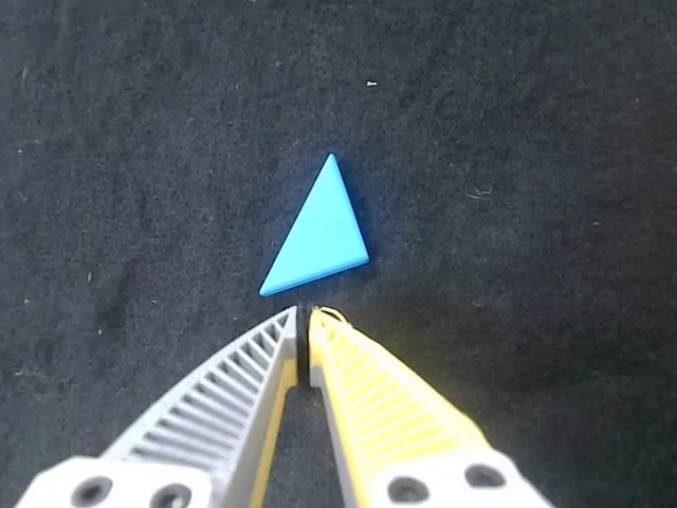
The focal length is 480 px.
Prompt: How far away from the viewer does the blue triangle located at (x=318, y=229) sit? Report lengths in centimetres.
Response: About 13.8 cm.

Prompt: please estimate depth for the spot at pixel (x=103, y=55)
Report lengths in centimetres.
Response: About 17.2 cm.

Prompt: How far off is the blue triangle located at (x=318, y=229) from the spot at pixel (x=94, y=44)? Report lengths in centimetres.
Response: About 11.1 cm.

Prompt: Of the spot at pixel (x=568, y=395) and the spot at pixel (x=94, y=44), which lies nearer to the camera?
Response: The spot at pixel (x=568, y=395).

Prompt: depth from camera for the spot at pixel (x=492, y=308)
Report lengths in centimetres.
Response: About 13.5 cm.

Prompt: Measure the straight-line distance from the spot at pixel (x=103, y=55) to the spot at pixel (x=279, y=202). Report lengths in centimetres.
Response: About 8.7 cm.

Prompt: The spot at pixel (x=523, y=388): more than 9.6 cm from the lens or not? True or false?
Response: True.

